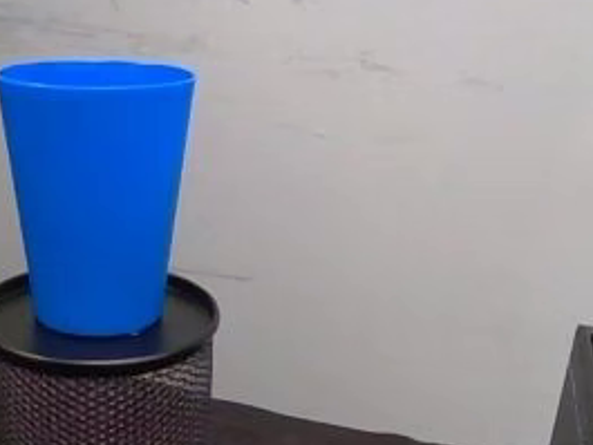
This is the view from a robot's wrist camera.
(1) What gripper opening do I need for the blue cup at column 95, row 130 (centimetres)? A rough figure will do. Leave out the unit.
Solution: 5
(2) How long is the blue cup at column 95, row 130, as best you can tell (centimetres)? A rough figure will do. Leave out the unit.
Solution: 9
